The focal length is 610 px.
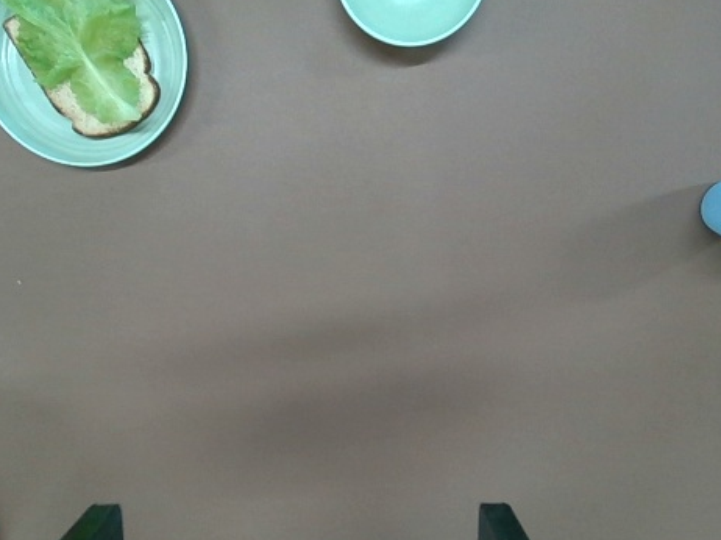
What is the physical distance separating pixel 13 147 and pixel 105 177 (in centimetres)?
9.5

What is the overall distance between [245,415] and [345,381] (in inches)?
4.45

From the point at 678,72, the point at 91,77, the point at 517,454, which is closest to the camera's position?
the point at 91,77

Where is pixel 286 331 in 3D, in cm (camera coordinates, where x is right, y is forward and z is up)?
(-7.7, 62.5, -6.4)

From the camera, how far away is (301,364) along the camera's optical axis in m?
0.631

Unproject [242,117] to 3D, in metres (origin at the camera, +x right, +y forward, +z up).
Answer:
(-0.115, 0.592, 0.148)

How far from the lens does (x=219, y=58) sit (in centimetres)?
58.3

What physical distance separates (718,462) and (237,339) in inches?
21.28

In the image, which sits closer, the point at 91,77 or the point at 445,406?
the point at 91,77

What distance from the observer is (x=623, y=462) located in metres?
0.661

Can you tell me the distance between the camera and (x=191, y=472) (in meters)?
0.644

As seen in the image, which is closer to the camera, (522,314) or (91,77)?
(91,77)

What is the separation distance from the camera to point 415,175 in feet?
1.992

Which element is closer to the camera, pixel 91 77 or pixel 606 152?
pixel 91 77

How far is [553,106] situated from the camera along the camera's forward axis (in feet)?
1.978

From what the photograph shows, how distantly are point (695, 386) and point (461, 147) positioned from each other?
14.16 inches

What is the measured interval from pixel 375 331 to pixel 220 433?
199 millimetres

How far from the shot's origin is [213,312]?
24.37 inches

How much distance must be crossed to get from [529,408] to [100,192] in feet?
1.631

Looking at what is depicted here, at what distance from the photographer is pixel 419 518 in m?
0.661

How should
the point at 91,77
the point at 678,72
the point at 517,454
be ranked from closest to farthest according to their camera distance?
the point at 91,77, the point at 678,72, the point at 517,454

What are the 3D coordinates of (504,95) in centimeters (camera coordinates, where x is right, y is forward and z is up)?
(14.1, 60.0, 17.0)

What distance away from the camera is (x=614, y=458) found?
659 mm
